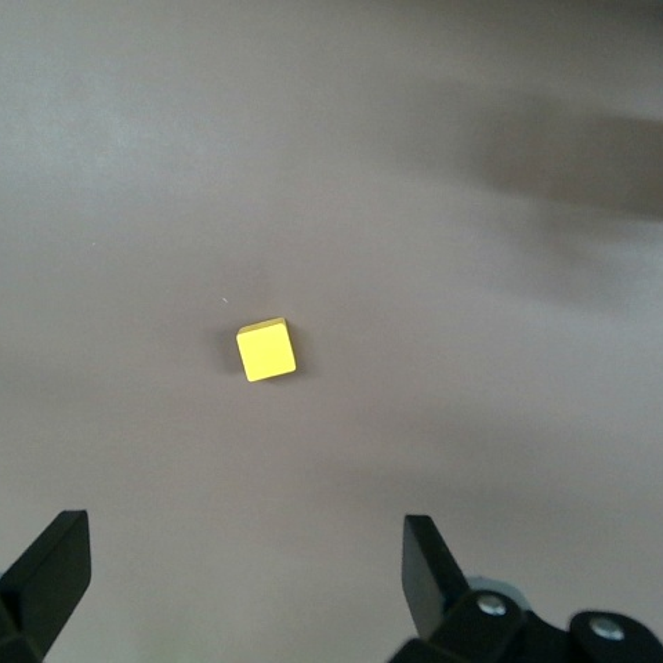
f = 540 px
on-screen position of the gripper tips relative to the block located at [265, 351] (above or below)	below
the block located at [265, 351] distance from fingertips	0.367 metres
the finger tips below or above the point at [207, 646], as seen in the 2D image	above
